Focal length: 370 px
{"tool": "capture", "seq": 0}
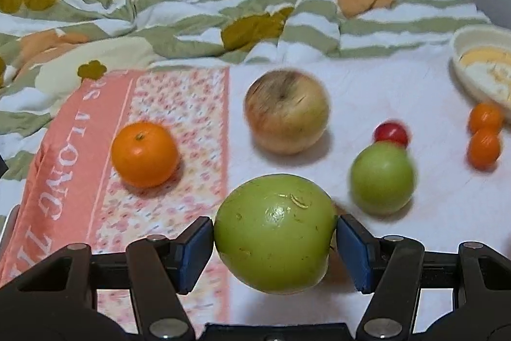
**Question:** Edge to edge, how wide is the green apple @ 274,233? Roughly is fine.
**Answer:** 5 centimeters

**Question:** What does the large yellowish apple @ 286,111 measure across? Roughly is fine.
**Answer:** 7 centimeters

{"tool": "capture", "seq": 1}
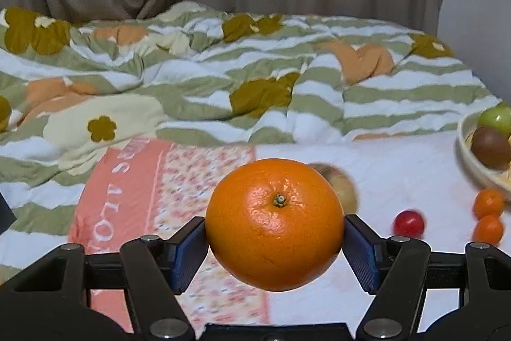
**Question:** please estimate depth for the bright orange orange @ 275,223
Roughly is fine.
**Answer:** 13 centimeters

